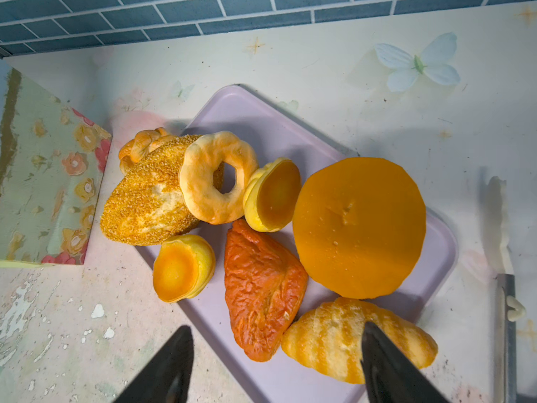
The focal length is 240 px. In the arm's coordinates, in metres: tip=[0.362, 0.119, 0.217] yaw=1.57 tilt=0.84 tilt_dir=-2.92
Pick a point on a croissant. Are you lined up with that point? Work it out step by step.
Croissant: pixel (321, 341)
Going straight down, the gripper lands at: (312, 306)
Gap right in the picture: about 0.009 m
Gap up in the picture: about -0.026 m
Picture right, in the arm's axes = (cos(yaw), sin(yaw)) = (cos(1.57), sin(1.57)) = (0.001, 1.000)
Picture up, in the arm's axes = (-sin(yaw), cos(yaw)) = (-1.000, 0.001)
Move = gap right * picture right + gap up * picture up = 0.009 * (0.001, 1.000) + (-0.026) * (-1.000, 0.001) = (0.026, 0.009) m
Target = tip + move = (0.362, 0.119) + (0.026, 0.009) = (0.388, 0.128) m
Length of the move = sqrt(0.026^2 + 0.009^2) = 0.028 m
Lined up (within 0.02 m)? 0.028 >= 0.02, so no
